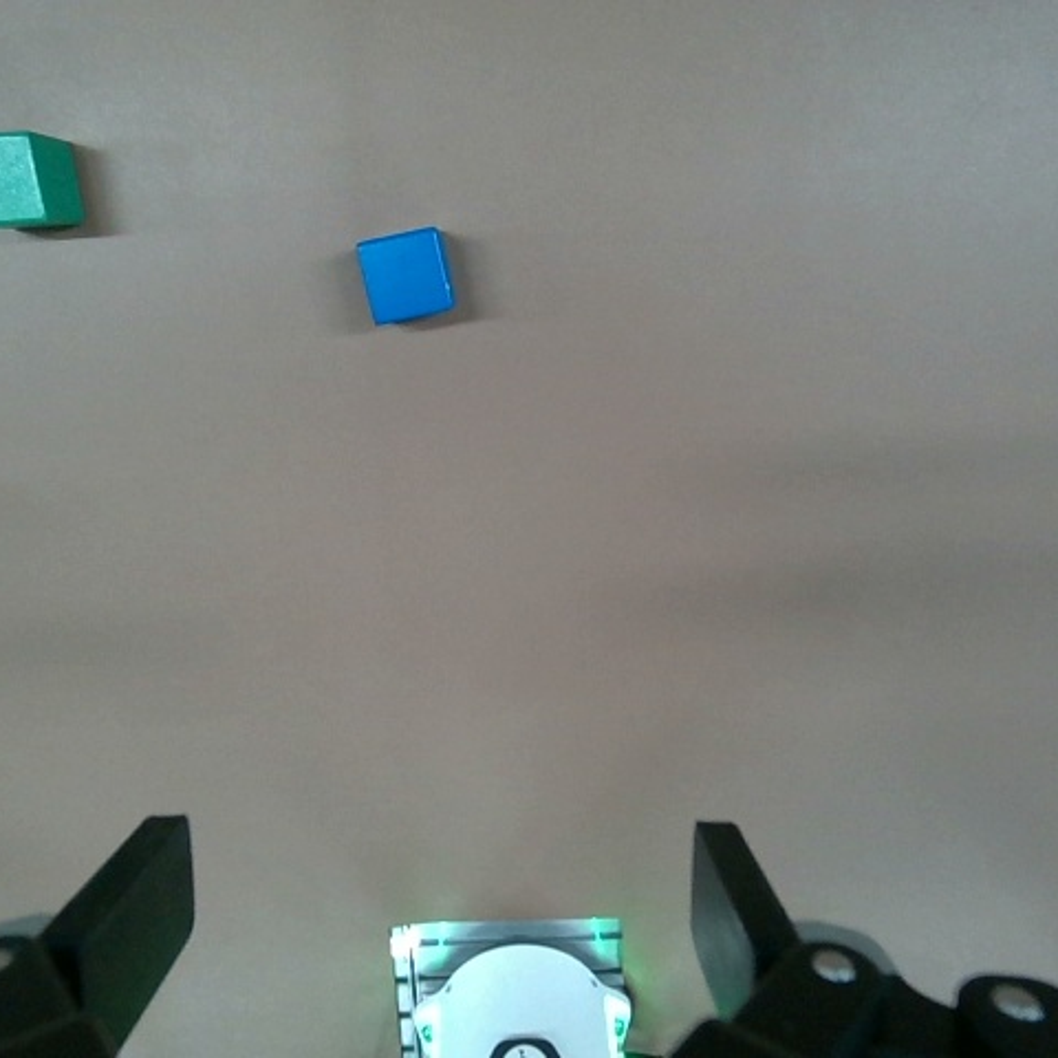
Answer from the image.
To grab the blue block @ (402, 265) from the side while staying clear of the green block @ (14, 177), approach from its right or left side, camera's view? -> Right.
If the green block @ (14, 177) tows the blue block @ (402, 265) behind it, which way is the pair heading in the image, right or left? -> Left.
